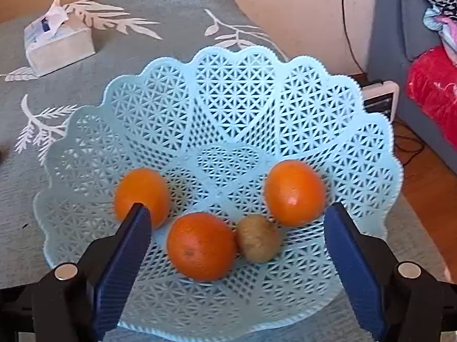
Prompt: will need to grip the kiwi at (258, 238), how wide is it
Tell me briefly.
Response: In reality, the kiwi at (258, 238) is 2.5 cm wide.

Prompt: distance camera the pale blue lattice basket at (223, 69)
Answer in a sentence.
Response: The distance between the camera and the pale blue lattice basket at (223, 69) comes out to 26.3 cm.

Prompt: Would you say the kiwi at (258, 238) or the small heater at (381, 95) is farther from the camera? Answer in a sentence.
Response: Of the kiwi at (258, 238) and the small heater at (381, 95), the more remote from the camera is the small heater.

